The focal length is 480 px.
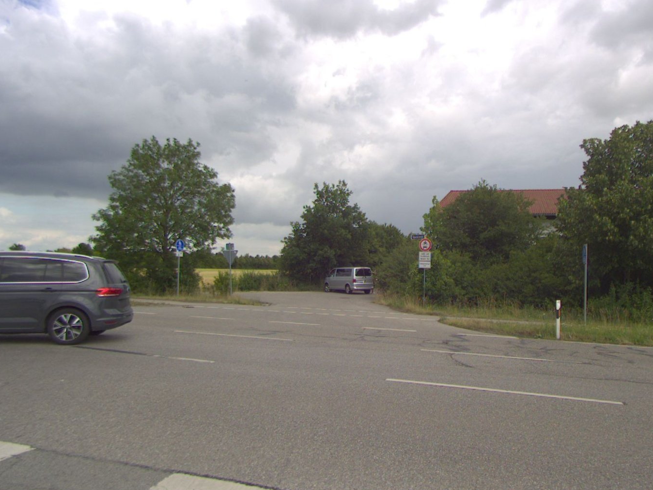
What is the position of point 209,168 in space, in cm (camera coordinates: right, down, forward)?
(-660, -416, 2809)

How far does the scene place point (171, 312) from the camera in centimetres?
1569

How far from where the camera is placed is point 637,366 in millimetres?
7885

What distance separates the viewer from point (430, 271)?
23.1m

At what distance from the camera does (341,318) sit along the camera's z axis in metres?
15.2

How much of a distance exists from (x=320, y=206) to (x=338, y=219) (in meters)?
1.79

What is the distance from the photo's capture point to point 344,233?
39.4 m

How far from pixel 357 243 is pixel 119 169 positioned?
2080cm

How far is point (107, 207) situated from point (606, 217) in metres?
24.2

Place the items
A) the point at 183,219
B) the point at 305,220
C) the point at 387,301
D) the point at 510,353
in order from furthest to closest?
the point at 305,220
the point at 183,219
the point at 387,301
the point at 510,353

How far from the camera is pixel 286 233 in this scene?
143ft

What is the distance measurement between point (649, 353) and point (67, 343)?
1127 cm

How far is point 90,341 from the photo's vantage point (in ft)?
30.6

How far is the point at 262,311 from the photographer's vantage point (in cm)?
1705

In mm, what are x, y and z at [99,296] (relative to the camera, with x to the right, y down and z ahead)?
(-4213, 939, 9358)

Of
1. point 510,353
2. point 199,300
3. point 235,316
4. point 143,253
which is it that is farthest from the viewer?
point 143,253

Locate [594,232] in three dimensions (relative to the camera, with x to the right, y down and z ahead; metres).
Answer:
(11.55, -0.52, 19.60)

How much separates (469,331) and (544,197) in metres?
31.9

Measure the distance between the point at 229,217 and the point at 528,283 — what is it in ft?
54.7

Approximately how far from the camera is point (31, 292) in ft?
30.2

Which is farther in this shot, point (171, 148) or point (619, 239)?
point (171, 148)

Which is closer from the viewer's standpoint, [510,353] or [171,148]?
[510,353]

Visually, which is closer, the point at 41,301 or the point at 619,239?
the point at 41,301
